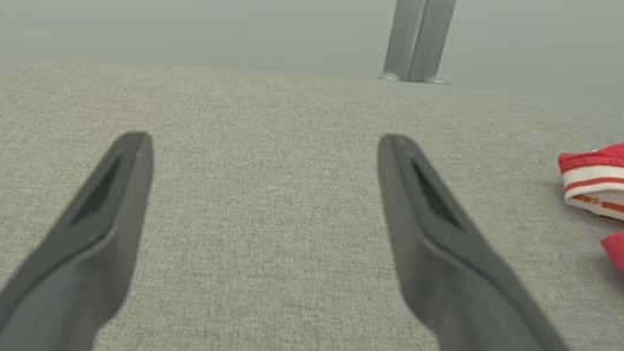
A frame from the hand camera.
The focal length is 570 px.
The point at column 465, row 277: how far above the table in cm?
14.5 cm.
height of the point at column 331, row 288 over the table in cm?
0.0 cm.
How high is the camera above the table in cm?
20.1 cm.
